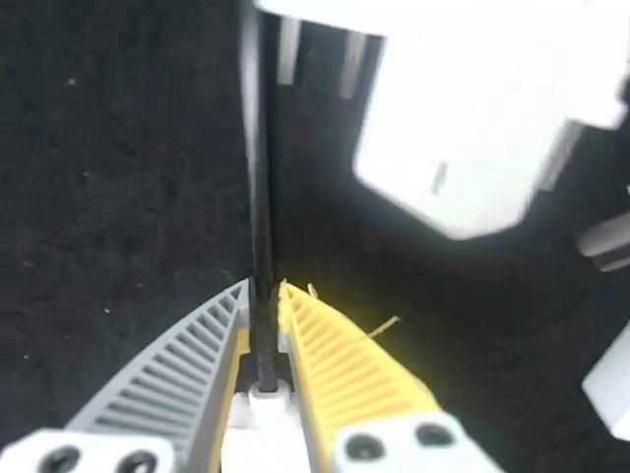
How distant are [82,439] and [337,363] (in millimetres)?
48

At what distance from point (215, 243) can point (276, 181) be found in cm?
2.3

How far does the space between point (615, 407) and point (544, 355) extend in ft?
0.073

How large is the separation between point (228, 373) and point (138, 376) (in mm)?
20

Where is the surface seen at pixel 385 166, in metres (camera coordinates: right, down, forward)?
(0.015, -0.012, 0.084)

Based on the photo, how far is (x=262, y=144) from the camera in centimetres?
9.7

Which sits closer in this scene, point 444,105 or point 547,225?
point 444,105

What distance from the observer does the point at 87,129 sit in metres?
0.097

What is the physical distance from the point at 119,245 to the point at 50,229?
0.053ft

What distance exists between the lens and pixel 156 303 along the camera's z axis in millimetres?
119

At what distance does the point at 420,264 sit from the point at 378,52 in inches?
2.10

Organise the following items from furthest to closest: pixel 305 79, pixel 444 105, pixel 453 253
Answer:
pixel 453 253, pixel 305 79, pixel 444 105

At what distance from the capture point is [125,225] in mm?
108

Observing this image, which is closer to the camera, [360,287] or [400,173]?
[400,173]

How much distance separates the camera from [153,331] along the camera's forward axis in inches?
4.88

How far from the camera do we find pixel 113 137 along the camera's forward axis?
0.098 m

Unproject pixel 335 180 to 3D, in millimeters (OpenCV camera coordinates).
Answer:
(7, -12, 103)

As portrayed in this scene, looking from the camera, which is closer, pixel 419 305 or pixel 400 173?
pixel 400 173

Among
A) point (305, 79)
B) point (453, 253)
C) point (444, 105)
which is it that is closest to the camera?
point (444, 105)

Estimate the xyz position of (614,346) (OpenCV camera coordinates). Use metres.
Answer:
(0.090, 0.033, 0.130)

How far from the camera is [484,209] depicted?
0.077 metres

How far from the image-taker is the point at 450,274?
0.117 metres

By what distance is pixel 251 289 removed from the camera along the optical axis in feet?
0.377
